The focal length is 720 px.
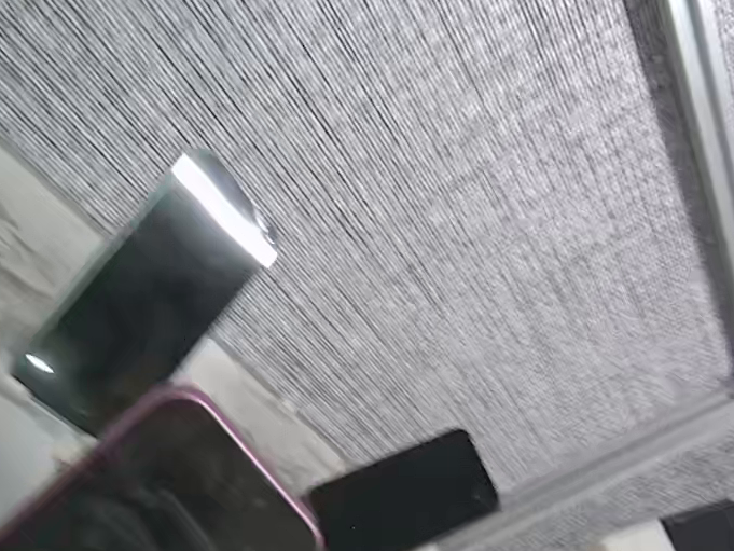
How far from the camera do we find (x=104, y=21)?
555 millimetres

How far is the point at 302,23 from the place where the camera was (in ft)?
1.918

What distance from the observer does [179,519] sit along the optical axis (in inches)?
7.54

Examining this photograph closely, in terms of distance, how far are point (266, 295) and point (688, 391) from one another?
1.805 feet

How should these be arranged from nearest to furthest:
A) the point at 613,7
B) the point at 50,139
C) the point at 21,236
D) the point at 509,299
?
the point at 21,236 < the point at 50,139 < the point at 613,7 < the point at 509,299

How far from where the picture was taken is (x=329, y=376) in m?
0.796

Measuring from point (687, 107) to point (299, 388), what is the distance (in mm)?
412

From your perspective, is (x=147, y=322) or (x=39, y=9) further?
(x=39, y=9)

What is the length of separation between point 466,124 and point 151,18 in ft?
0.878

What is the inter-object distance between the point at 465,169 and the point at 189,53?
0.840 feet

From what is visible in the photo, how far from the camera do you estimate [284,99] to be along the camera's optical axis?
0.615 meters

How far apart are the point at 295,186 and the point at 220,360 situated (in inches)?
6.47

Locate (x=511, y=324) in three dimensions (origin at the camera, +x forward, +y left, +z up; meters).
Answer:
(0.803, -0.157, -0.055)

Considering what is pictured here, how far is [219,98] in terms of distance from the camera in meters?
0.604

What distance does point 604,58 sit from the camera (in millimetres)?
643

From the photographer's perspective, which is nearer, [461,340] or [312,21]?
[312,21]

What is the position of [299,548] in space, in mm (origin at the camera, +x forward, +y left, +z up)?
(205, 20, -77)

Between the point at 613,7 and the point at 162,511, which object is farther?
the point at 613,7

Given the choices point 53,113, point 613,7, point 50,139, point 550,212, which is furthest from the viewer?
point 550,212

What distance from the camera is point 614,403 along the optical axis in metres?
0.908

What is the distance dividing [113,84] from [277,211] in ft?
0.552

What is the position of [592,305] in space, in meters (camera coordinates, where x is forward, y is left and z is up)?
(0.809, -0.244, -0.037)

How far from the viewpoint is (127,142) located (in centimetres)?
60.6
